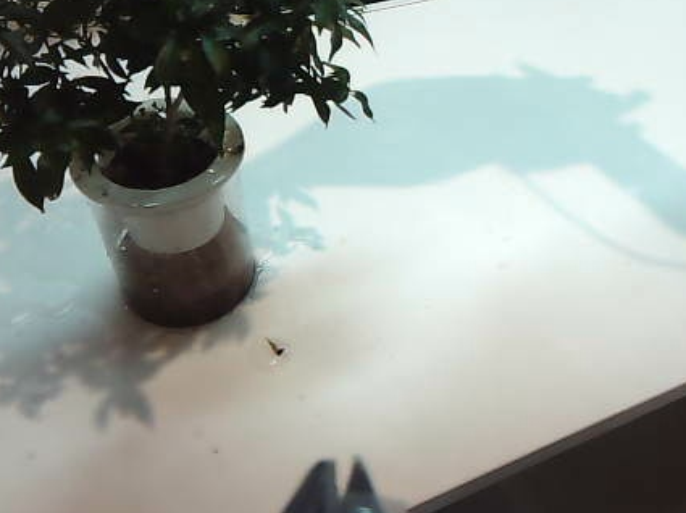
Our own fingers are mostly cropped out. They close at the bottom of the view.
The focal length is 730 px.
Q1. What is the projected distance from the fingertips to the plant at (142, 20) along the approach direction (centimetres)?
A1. 28.9cm

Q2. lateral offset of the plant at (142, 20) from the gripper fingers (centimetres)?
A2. Left by 12.5cm

